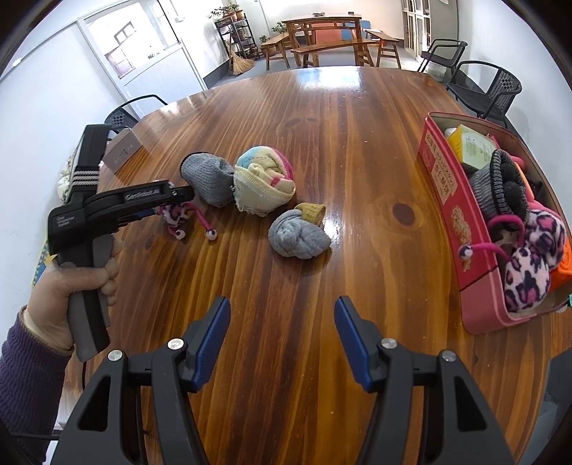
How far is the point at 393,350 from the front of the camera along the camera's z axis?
71mm

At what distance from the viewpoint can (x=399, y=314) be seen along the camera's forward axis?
0.157 meters

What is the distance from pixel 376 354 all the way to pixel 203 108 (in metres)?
0.584

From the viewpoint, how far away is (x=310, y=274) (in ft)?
0.633

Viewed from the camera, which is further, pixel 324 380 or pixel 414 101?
pixel 414 101

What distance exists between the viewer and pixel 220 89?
502mm

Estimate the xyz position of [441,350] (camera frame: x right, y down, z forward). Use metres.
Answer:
(0.134, 0.089, 0.131)

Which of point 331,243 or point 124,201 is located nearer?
point 124,201

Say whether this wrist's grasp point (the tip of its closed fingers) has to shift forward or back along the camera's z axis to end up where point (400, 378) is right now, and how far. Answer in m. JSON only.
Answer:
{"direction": "back", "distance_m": 0.073}

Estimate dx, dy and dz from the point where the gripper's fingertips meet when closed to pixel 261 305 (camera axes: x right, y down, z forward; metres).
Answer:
(-0.019, 0.019, 0.061)

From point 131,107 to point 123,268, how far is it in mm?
2166

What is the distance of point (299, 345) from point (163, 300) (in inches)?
6.16

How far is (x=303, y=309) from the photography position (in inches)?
7.07

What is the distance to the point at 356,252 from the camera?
192 millimetres

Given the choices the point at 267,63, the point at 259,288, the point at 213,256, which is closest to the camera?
the point at 259,288

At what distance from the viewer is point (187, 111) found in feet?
1.540

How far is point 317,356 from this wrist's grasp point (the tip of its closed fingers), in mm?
68

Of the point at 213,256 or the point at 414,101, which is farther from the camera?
the point at 414,101

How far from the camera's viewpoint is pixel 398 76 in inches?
14.04

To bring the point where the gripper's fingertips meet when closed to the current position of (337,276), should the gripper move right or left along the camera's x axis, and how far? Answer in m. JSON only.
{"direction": "right", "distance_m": 0.048}

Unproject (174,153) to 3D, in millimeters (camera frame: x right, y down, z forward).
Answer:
(-206, -175, 363)

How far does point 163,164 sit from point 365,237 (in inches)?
14.67

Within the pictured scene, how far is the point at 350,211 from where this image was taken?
21.4 centimetres

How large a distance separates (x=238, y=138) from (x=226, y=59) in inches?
148.19

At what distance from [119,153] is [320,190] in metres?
0.506

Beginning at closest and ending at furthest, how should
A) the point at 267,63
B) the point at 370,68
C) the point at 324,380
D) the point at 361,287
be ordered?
the point at 324,380 → the point at 361,287 → the point at 370,68 → the point at 267,63

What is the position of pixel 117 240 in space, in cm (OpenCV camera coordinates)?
(-16.3, -0.3, 17.3)
